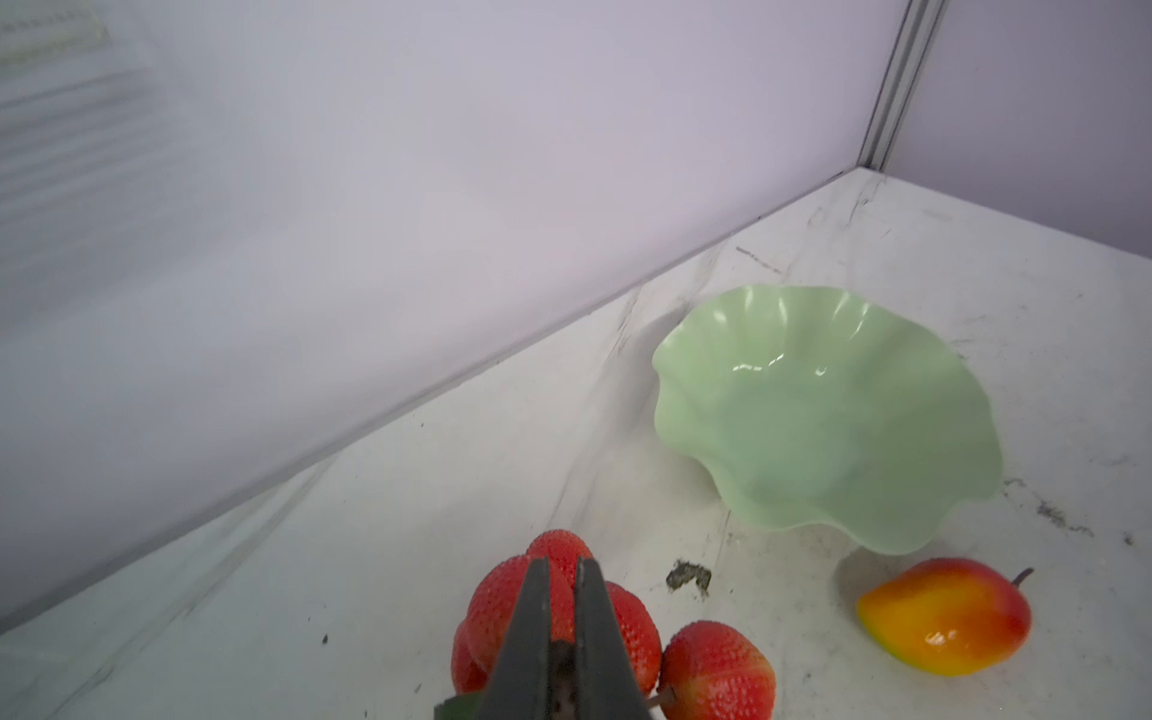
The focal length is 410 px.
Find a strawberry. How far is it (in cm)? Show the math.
Pixel: (717, 673)
Edge pixels: (662, 670), (772, 670)
Apparent size = 772 - 662 = 110 px
True size ~ 3.6 cm
Distance from the camera = focal length * true size / apparent size = 410 * 3.6 / 110 = 13.4 cm
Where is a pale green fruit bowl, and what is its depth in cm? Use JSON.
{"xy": [830, 411], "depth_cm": 35.2}
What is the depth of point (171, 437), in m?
0.36
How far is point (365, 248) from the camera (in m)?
0.36
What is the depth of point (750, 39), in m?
0.44
